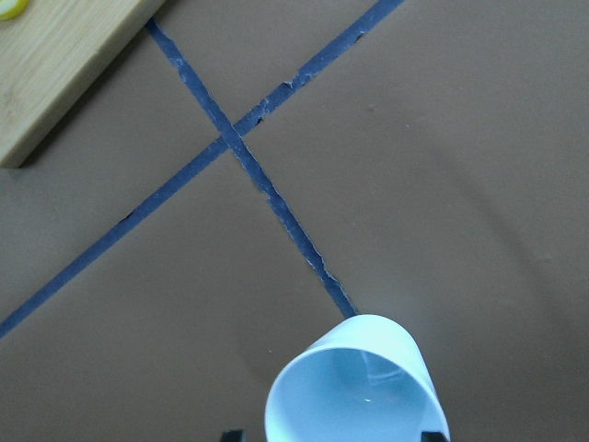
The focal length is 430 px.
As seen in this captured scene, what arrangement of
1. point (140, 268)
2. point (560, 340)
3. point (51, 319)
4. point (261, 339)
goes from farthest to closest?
1. point (51, 319)
2. point (140, 268)
3. point (261, 339)
4. point (560, 340)

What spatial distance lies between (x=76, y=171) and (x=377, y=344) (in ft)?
0.806

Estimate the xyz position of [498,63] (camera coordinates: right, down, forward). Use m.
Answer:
(0.108, -0.084, 0.227)

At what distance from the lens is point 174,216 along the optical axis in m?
0.287

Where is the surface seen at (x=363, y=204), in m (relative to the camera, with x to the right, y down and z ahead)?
(0.040, -0.009, 0.252)

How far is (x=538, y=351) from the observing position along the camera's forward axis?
231 mm

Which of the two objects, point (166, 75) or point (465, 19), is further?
point (166, 75)

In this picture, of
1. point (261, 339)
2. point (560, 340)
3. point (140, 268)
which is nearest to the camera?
point (560, 340)

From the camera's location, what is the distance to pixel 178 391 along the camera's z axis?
0.295 metres

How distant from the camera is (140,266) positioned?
11.68 inches

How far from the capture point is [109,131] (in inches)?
11.66

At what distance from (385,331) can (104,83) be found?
0.808 feet

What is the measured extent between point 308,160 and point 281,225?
4.4 centimetres

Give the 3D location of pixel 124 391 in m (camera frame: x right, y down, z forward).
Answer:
(-0.124, 0.124, 0.307)

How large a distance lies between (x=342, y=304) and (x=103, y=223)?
0.178 m

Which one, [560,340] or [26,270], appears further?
[26,270]

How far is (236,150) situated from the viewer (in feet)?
0.890

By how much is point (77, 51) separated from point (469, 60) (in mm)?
246

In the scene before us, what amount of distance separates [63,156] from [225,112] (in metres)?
0.131

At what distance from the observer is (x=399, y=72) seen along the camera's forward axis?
0.241 metres

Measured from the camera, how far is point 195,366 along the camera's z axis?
0.290m

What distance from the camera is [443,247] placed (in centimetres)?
24.1

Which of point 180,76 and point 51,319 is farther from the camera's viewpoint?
point 51,319
